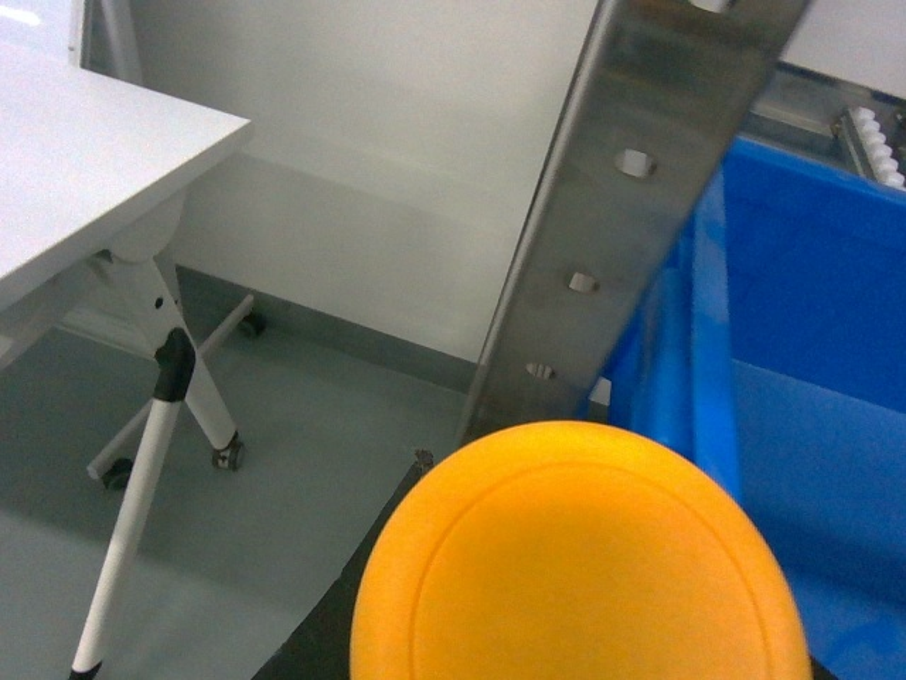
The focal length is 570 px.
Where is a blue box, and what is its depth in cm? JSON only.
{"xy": [793, 313], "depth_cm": 39.1}
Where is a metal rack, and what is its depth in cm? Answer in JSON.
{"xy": [609, 213], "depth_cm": 19.2}
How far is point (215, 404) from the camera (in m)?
0.977
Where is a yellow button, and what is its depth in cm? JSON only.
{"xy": [574, 554], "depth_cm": 7.2}
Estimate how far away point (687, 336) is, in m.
0.223
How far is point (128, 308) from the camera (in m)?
0.711
